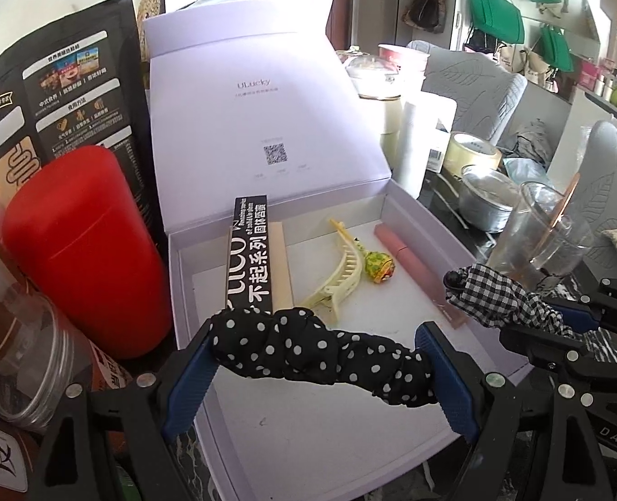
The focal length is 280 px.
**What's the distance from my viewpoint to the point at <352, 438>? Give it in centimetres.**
15.6 cm

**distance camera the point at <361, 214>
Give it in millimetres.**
287 mm

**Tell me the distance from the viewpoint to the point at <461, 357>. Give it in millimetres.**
80 mm

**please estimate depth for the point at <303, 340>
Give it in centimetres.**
9.3 cm

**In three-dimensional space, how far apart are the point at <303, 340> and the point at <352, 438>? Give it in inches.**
4.7 in

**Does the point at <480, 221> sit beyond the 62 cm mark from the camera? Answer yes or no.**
No

